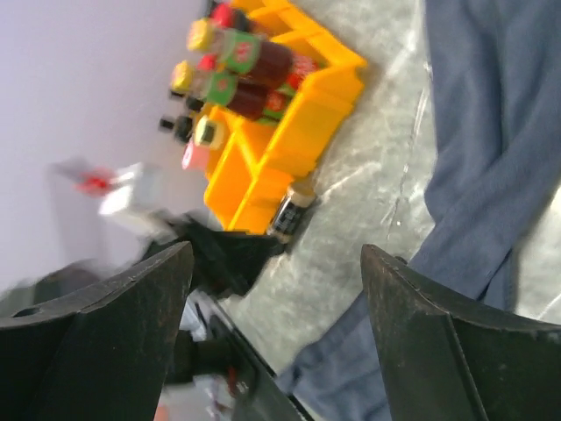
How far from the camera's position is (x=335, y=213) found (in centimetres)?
42.7

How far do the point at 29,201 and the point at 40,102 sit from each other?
0.613 feet

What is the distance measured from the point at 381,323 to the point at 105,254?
2.480 feet

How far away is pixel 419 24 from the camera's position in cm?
35.8

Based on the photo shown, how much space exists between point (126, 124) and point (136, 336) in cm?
70.5

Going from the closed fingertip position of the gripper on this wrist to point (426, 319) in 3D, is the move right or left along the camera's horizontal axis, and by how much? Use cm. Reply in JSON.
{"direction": "right", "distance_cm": 3.7}

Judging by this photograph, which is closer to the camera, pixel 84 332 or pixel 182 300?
pixel 84 332

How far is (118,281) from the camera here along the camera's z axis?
0.10m

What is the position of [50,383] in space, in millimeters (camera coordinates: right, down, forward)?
(-45, 33, 65)

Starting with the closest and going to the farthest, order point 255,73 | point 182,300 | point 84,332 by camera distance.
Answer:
1. point 84,332
2. point 182,300
3. point 255,73

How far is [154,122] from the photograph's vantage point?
0.73m

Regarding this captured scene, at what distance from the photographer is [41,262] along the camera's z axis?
0.68 metres

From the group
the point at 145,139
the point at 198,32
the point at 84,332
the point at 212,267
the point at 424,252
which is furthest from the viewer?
the point at 145,139

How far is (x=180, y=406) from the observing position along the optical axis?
757 millimetres

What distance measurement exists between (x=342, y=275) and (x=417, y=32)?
27.6 cm

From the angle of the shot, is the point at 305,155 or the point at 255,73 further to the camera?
the point at 305,155

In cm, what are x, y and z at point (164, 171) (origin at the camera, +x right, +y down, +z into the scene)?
(-27.3, -8.2, 76.6)

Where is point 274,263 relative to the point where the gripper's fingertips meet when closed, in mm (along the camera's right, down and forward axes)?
(-13, 65, 377)

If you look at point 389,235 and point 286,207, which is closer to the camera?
point 389,235

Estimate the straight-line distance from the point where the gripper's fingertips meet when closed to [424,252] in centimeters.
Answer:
18.0

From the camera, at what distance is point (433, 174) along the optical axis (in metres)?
0.30

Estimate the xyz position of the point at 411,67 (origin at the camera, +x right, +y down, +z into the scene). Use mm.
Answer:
(130, -147, 359)

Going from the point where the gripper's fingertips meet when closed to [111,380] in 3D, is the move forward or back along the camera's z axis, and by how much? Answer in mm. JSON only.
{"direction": "back", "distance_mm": 64}

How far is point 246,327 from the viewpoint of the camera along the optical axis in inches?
22.52

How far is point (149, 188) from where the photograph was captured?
0.30m

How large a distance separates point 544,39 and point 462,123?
2.98 inches

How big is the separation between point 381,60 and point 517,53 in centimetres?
16.1
